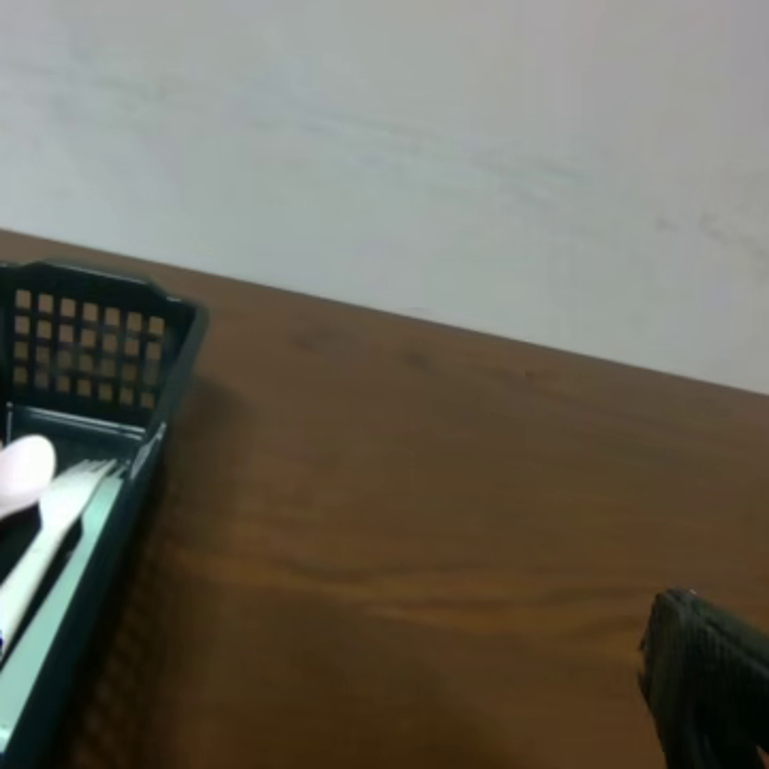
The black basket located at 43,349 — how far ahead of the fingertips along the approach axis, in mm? 274 millimeters
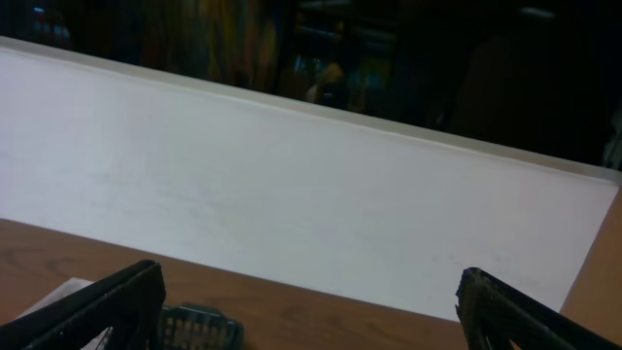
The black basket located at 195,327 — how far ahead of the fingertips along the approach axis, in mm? 219 millimeters
